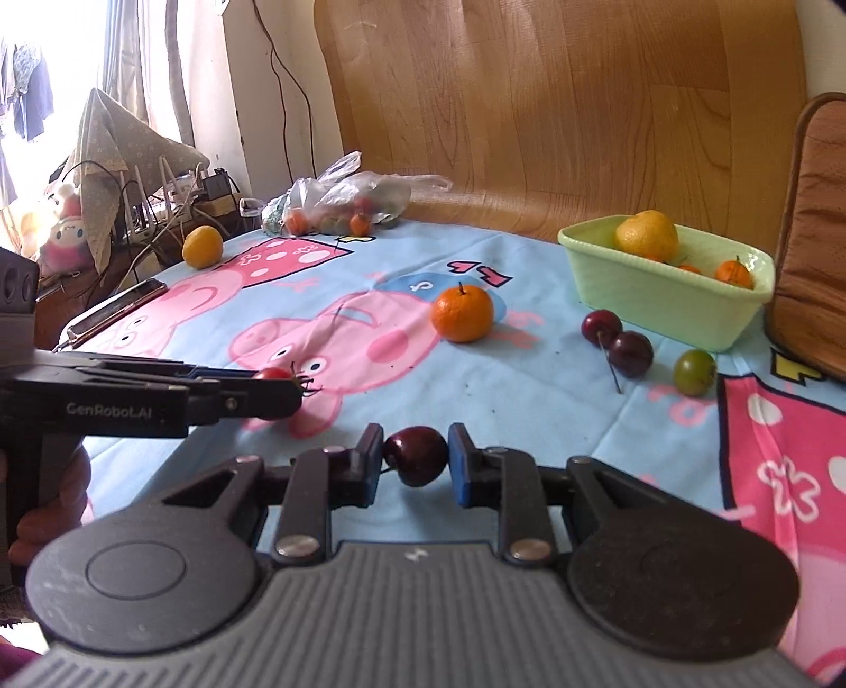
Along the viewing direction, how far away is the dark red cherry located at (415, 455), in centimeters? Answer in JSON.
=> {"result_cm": 13.4}
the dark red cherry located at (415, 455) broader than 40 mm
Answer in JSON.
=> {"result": false}
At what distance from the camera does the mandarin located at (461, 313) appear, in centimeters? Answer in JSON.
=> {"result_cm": 25.0}
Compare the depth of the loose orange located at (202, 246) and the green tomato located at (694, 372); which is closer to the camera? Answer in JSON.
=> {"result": "green tomato"}
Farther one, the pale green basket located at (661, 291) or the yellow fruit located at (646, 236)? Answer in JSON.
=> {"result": "yellow fruit"}
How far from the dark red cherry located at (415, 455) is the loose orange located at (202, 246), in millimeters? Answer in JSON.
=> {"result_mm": 513}
